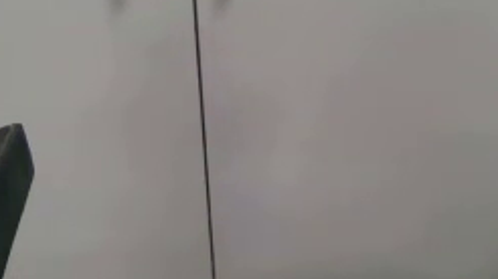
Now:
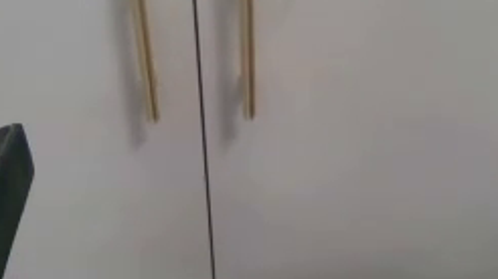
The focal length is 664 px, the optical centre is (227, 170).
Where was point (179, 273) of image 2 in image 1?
[168, 178]
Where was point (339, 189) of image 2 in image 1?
[349, 70]
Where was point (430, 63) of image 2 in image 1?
out of view
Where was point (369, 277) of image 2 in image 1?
[382, 184]
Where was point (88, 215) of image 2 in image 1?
[64, 103]
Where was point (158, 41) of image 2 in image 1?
out of view
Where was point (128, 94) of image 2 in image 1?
out of view
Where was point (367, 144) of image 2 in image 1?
[381, 11]
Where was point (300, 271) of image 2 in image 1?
[305, 176]
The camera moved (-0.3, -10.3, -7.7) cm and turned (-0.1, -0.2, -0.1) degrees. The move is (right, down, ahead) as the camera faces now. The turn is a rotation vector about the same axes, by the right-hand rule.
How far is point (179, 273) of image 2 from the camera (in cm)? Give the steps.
In image 1: (168, 178)
Lens distortion: small
With the camera's turn undone = (168, 178) rotated by (0.1, 0.2, 0.1) degrees = (170, 177)
Disparity in y = 177 - 273 = -96 px
Pixels from centre = 177 - 170 = 7 px
Depth = (focal length · move down - pixels from centre · move ahead) / disparity = (664 · (-10.3) - 7 · (-7.7)) / (-96) = (-6839.2 - (-53.9)) / (-96) = -6785.3 / (-96) = 70.7 cm
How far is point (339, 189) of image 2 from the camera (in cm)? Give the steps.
In image 1: (349, 70)
Lens distortion: small
With the camera's turn undone = (349, 70) rotated by (0.1, 0.2, 0.1) degrees = (352, 69)
Disparity in y = 69 - 189 = -120 px
Pixels from centre = 69 - 170 = -101 px
Depth = (focal length · move down - pixels from centre · move ahead) / disparity = (664 · (-10.3) - (-101) · (-7.7)) / (-120) = (-6839.2 - 777.7) / (-120) = -7616.9 / (-120) = 63.5 cm
